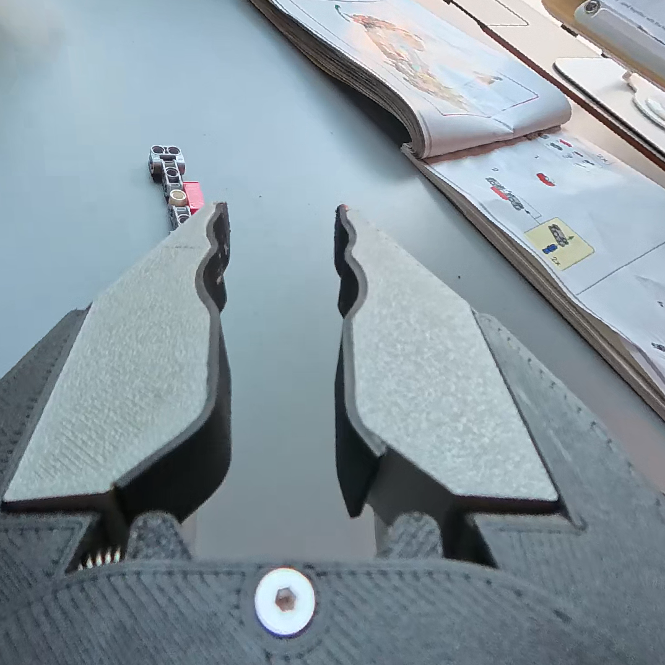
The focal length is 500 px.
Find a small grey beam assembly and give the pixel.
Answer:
(169, 173)

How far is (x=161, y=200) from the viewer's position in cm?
22.7

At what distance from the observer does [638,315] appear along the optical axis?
29.5 cm

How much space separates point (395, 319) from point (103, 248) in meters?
0.156

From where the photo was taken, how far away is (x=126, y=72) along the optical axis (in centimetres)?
26.8

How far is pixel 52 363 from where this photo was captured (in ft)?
0.261

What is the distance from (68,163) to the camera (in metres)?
0.218

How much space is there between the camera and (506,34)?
0.534 meters

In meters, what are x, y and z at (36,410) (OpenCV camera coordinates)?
(-0.044, 0.011, 0.073)

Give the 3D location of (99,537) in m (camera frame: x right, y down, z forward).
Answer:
(-0.029, 0.024, 0.063)

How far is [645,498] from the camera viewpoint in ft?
0.237

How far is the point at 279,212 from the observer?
25.3 centimetres

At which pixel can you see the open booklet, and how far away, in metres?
(428,63), 0.393 metres

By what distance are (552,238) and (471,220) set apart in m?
0.048
